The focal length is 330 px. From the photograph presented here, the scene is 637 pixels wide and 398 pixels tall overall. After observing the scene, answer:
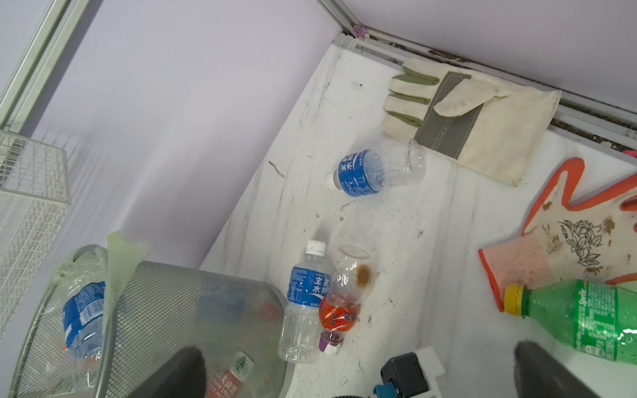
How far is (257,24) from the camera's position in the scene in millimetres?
615

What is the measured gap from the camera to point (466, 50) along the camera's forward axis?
19.28 inches

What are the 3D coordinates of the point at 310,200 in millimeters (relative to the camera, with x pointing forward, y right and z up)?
(619, -11, 0)

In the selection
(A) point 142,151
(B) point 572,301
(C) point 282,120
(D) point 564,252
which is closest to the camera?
(B) point 572,301

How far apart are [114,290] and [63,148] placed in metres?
0.312

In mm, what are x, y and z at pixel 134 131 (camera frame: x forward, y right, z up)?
(604, -316, 113)

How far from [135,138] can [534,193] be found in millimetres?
635

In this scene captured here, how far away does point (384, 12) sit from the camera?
55.9 centimetres

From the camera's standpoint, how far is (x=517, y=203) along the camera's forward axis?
1.247 ft

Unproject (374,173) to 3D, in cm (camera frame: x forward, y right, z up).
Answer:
(48.1, 8.5, 3.7)

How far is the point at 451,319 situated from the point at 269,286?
0.324 meters

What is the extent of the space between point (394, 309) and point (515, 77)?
365mm

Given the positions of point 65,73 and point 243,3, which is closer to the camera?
point 65,73

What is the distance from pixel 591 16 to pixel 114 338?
0.547 meters

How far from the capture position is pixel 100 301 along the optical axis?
1.337 ft

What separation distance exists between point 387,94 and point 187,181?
0.436 meters

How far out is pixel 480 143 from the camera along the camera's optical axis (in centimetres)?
42.2

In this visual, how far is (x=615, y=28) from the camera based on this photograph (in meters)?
0.267

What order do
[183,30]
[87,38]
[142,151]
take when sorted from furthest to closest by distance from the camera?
[142,151], [183,30], [87,38]

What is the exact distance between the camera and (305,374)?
536 mm

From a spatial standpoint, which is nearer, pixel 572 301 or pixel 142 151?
pixel 572 301

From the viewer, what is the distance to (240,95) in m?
0.670
